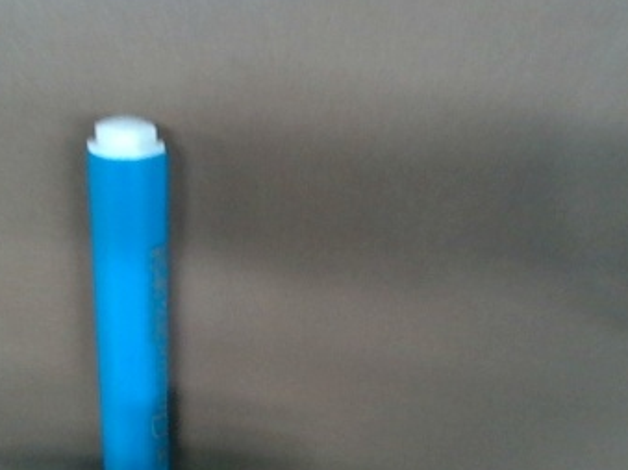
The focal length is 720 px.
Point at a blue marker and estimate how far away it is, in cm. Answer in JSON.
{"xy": [126, 152], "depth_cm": 13.8}
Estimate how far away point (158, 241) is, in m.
0.147
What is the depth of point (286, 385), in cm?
16.8
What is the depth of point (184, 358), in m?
0.165
